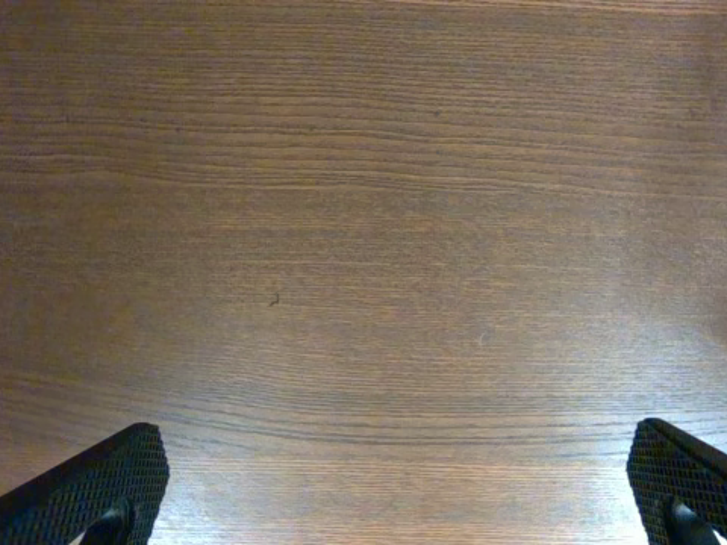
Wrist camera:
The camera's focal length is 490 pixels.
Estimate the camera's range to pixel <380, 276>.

In camera coordinates, pixel <380, 276> has a depth of 0.303 m.

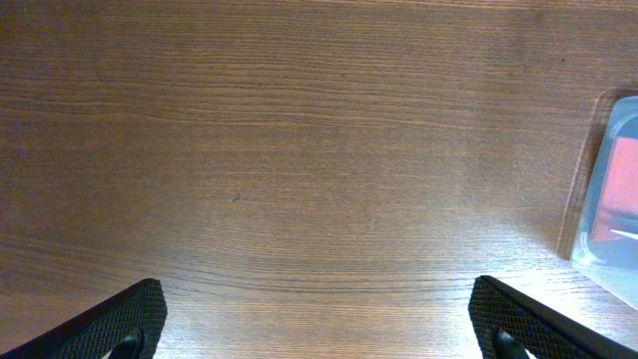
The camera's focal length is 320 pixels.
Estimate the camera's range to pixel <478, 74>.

In camera coordinates, pixel <478, 74> has a depth of 0.288 m.

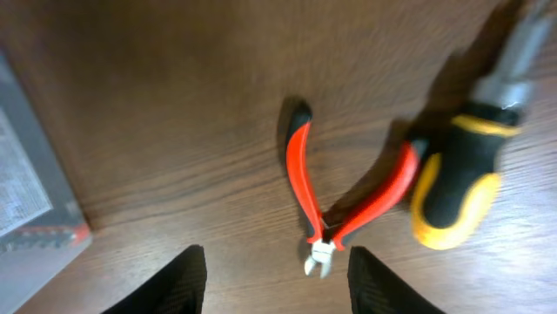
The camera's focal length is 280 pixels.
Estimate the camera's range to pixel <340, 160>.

In camera coordinates, pixel <340, 160> has a depth of 0.162 m.

